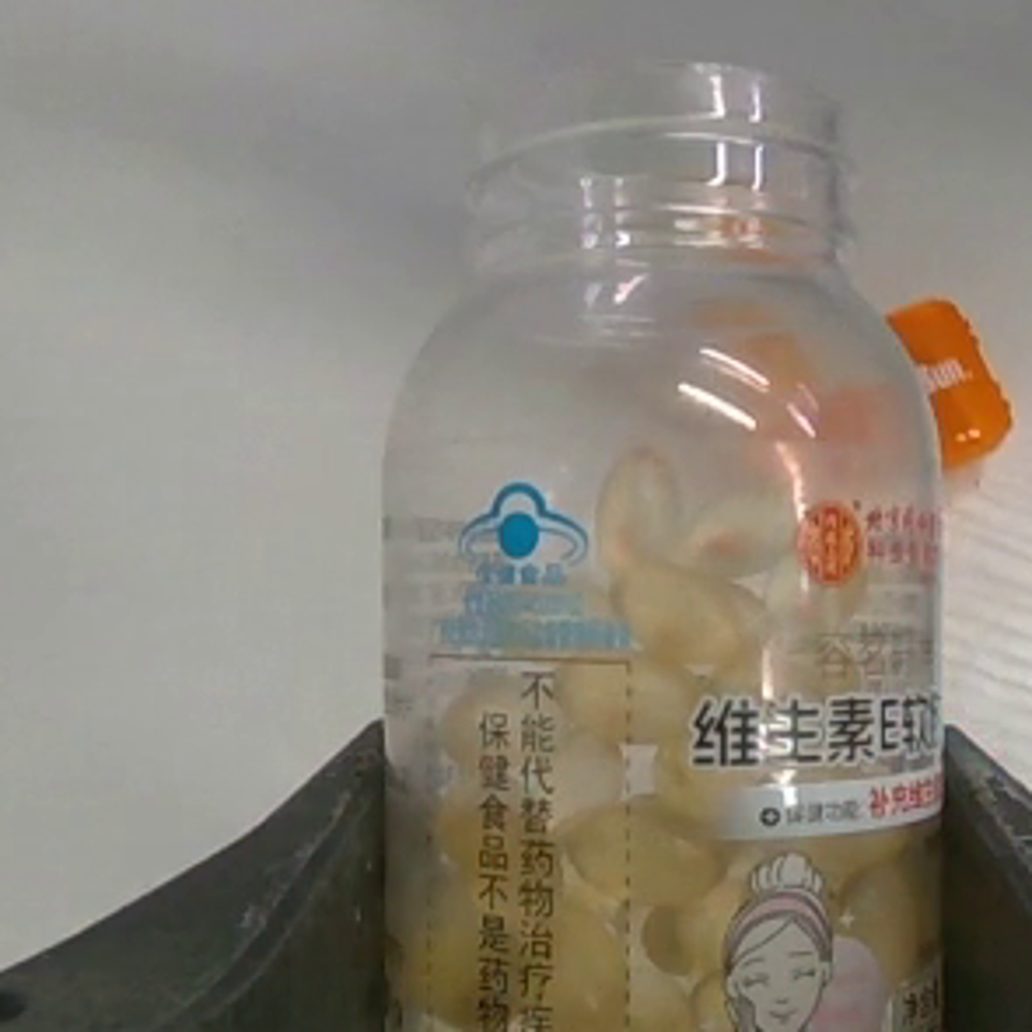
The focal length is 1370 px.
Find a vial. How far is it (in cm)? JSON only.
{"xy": [666, 557], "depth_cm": 10.7}
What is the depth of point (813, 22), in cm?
38.6
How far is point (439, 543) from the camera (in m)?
0.114
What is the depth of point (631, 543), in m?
0.107
